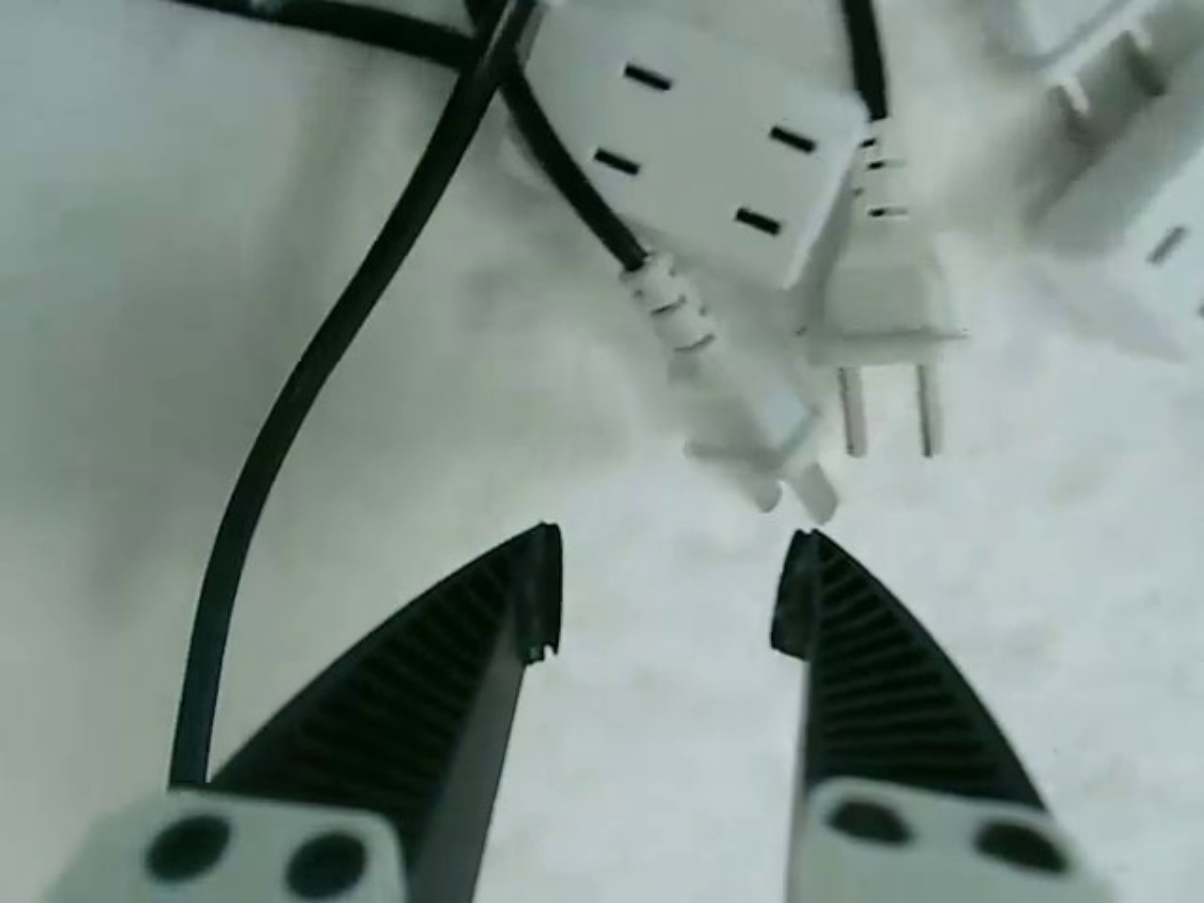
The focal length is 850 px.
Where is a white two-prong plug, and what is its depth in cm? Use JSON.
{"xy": [885, 311], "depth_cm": 13.6}
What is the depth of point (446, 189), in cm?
13.4
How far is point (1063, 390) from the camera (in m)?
0.150
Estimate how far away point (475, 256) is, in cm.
13.7
